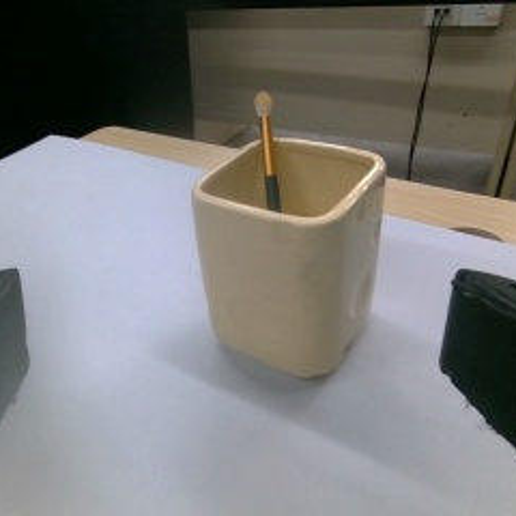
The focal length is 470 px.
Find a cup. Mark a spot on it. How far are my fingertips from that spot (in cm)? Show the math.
Where the fingertips would meet: pixel (229, 284), depth: about 11.2 cm
Cup: pixel (291, 276), depth: about 22.1 cm
Ahead = object depth - fingertip depth = 22.1 - 11.2 = 10.9 cm
Right of the fingertips: about 3.8 cm
Down from the fingertips: about 0.3 cm
Total distance = sqrt(ahead^2 + right^2 + down^2) = sqrt(10.9^2 + 3.8^2 + 0.3^2) = 11.5 cm
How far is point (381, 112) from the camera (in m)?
1.419
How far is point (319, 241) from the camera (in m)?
0.207
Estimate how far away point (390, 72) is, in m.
1.342
